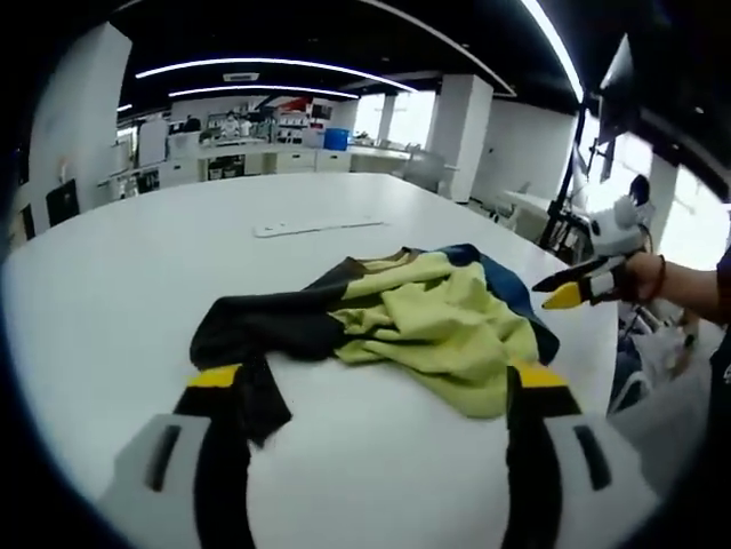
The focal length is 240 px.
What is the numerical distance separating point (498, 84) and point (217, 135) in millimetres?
5747

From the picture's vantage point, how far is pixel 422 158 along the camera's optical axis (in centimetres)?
269.9

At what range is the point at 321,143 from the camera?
2.45 meters

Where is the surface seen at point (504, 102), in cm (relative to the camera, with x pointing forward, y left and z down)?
(350.6, -263.3, -342.3)

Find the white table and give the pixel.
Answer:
[137, 263]

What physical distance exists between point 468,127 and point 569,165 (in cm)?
370.1

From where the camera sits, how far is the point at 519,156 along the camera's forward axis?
3.67 m

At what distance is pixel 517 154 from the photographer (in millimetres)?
3675

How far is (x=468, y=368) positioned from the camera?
188 millimetres

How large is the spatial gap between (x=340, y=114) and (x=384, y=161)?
396.7cm

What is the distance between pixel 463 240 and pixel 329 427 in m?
0.51

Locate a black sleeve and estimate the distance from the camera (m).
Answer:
[257,332], 0.198 m

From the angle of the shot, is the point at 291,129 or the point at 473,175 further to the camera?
the point at 291,129

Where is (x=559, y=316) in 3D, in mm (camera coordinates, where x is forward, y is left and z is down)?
(335, -330, 82)

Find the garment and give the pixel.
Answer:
[400,315]

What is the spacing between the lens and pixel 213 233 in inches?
15.43

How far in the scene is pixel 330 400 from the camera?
17.9 cm

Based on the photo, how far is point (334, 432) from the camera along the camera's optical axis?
0.15 metres

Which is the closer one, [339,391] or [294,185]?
[339,391]

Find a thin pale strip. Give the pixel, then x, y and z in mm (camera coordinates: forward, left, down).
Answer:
(314, 227), at (478, 124, -88)

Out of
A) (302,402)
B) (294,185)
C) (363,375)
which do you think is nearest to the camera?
(302,402)
